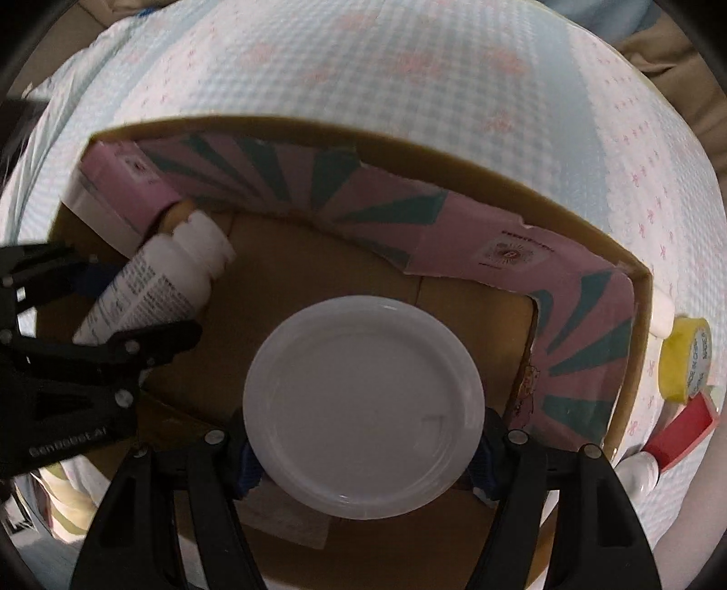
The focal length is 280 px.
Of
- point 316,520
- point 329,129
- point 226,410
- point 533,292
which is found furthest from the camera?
point 226,410

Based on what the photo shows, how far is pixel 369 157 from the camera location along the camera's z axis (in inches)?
3.18

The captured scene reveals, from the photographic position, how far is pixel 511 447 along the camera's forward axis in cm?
7.1

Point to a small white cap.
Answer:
(638,469)

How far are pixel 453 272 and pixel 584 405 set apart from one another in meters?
0.097

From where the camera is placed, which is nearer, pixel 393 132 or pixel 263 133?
pixel 263 133

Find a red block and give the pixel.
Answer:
(677,431)

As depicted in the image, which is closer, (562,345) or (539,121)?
(562,345)

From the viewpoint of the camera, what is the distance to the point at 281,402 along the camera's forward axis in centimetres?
8.0

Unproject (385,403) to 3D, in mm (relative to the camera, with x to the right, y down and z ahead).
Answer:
(7, 28, 80)

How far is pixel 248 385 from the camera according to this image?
0.080 meters

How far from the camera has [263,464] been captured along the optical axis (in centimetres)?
7.5

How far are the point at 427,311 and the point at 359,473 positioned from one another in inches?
4.23

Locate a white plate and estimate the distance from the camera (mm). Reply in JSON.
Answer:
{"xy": [363, 408], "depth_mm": 80}

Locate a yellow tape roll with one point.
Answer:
[686, 358]

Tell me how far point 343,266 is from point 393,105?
0.137 metres

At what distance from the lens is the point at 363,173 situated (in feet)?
0.291

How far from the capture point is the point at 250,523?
0.089 m

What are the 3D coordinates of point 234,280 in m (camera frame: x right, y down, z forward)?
(-0.085, -0.019, 0.168)

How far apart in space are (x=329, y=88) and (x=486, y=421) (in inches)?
9.91

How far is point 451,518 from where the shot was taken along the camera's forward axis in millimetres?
119
